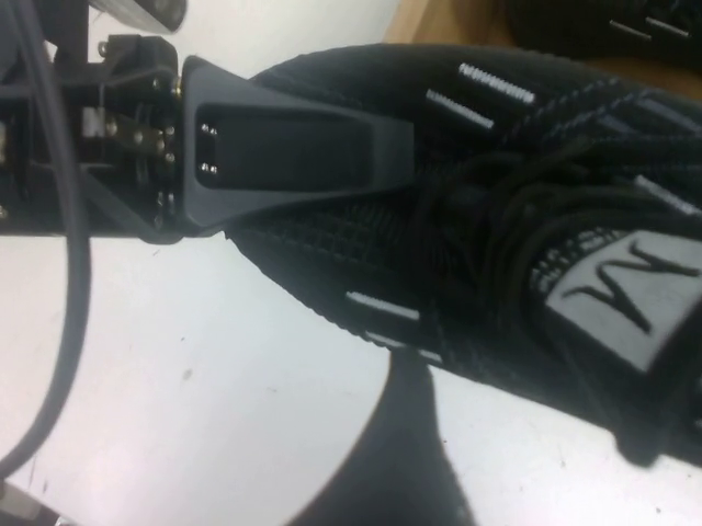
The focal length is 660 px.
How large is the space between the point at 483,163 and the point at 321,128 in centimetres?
5.4

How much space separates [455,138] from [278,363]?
0.32 meters

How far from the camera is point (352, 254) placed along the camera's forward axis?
0.711 feet

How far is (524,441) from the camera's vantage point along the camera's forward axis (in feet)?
1.33

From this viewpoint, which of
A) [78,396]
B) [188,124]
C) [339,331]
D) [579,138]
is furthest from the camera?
[78,396]

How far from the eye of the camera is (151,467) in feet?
1.65

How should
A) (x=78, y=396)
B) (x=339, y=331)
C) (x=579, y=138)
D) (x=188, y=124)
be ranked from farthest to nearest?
1. (x=78, y=396)
2. (x=339, y=331)
3. (x=188, y=124)
4. (x=579, y=138)

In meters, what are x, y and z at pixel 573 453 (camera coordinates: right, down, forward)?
(0.137, 0.108, 0.394)

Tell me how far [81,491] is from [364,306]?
40.5cm

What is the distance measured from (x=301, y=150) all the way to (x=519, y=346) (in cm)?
9.6

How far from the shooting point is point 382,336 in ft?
0.70

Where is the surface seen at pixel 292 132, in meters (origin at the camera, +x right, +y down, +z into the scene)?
(-0.016, -0.046, 0.220)

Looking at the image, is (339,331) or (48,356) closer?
(339,331)

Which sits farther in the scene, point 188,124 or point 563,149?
point 188,124

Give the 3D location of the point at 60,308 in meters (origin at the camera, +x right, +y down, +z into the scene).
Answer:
(-0.252, 0.034, 0.597)

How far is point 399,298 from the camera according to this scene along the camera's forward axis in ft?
0.68

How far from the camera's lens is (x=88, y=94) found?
0.20 meters

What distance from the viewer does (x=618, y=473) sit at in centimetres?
38.1

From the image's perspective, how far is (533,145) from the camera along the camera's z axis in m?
0.19

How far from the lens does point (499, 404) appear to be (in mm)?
420

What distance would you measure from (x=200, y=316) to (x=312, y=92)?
1.115 ft

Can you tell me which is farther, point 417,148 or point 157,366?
point 157,366

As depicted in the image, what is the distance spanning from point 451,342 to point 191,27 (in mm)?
567
